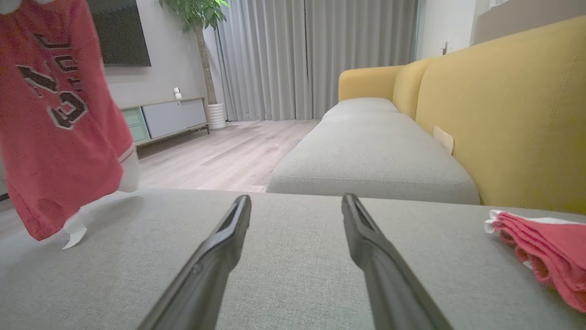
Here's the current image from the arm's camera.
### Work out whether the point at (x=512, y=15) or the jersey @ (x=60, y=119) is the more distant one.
It's the point at (x=512, y=15).

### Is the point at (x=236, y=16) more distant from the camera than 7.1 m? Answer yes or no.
No.

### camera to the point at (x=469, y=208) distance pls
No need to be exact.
Close to 0.4 m.

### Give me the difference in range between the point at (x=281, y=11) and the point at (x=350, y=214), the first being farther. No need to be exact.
Close to 3.2 m.

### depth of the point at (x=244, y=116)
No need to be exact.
Somewhere near 4.2 m.

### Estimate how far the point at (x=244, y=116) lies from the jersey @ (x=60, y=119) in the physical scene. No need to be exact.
The distance is about 4.1 m.

